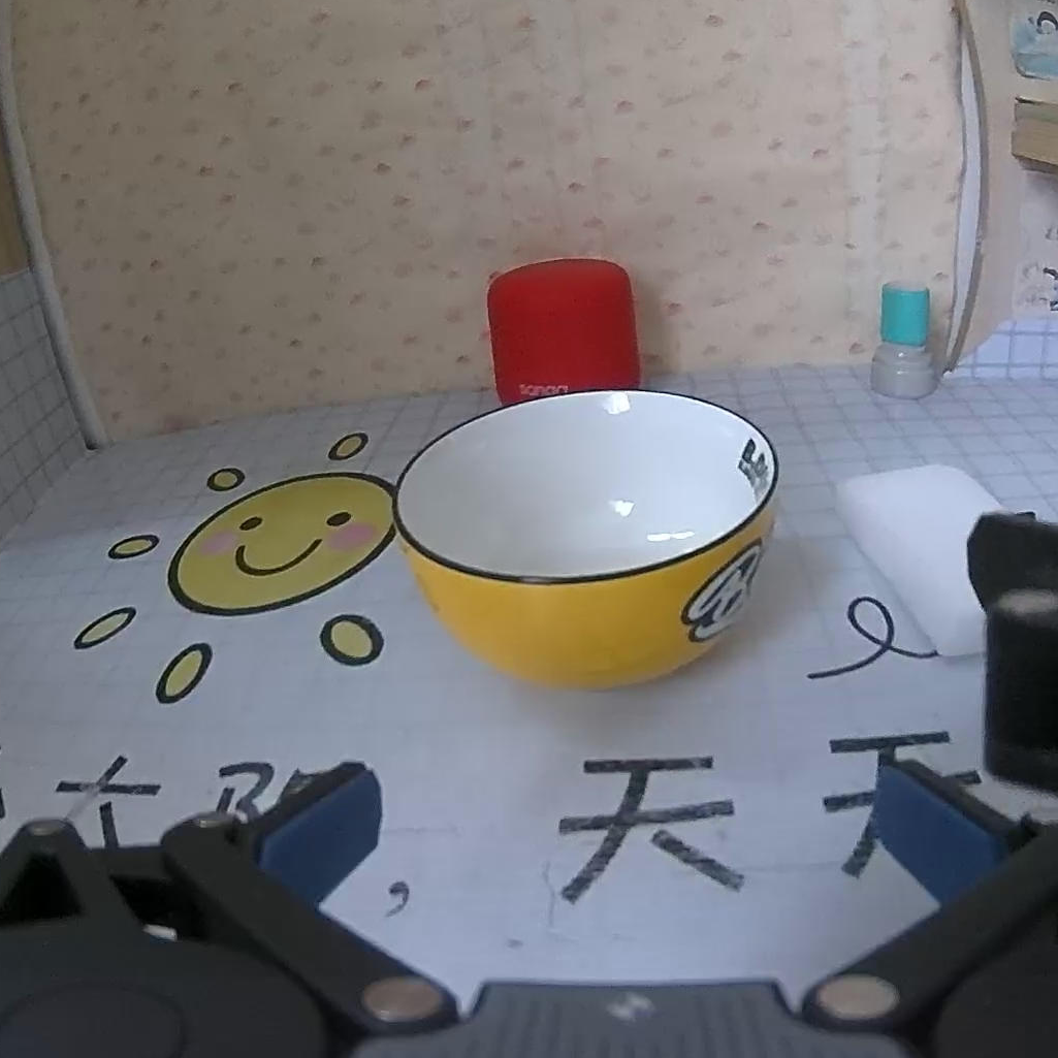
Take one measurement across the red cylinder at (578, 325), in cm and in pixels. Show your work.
True span ≈ 8.7 cm
Endpoints: (491, 337), (634, 318)
Span in the image = √((634 - 491)² + (337 - 318)²) = 144 px
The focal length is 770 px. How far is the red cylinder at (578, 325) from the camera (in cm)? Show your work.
Depth = focal length × true span / span in the image = 770 × 8.7 / 144 = 46.5 cm
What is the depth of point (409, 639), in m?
0.312
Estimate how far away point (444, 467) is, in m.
0.278
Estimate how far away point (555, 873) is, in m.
0.221
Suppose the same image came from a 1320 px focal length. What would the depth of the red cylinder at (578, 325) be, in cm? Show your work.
Depth = focal length × true span / span in the image = 1320 × 8.7 / 144 = 79.7 cm
